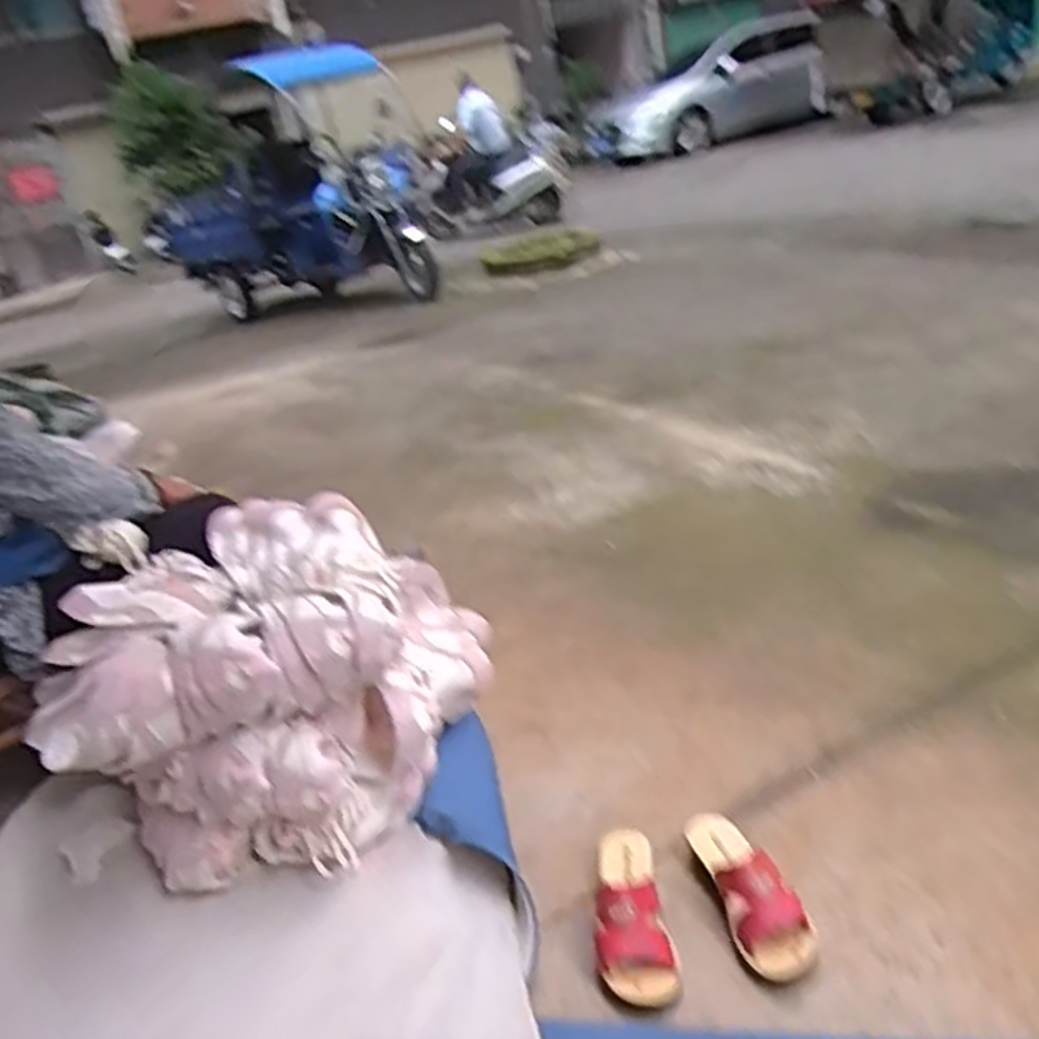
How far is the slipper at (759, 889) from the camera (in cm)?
100.1
